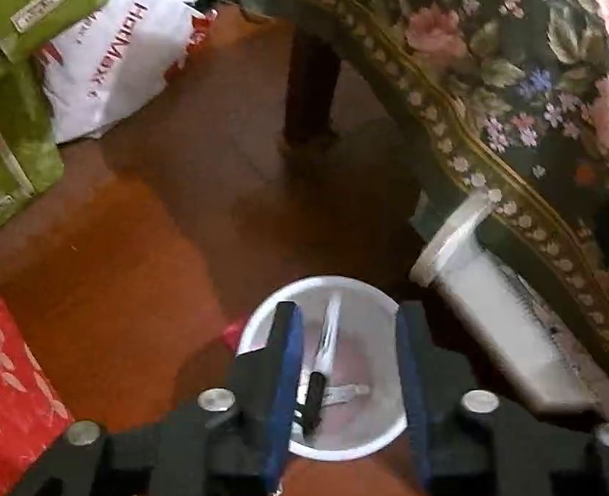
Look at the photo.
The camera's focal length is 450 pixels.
* **camera-to-surface at [22, 36] distance:** 336 millimeters
* **viewer distance to the surface at [316, 331]:** 563 millimeters
* **distance between the surface at [479, 200] and the surface at [22, 36]:** 439 millimeters
* **camera range to the surface at [478, 78]:** 275 millimeters
* **the surface at [479, 200] vs the surface at [203, 10] nearer camera:** The surface at [479, 200]
* **camera-to-surface at [271, 472] distance:** 70 millimeters
* **distance the surface at [478, 78] to the surface at [203, 10]:** 641 millimeters
* **sensor-to-surface at [486, 418] distance:** 72 millimeters
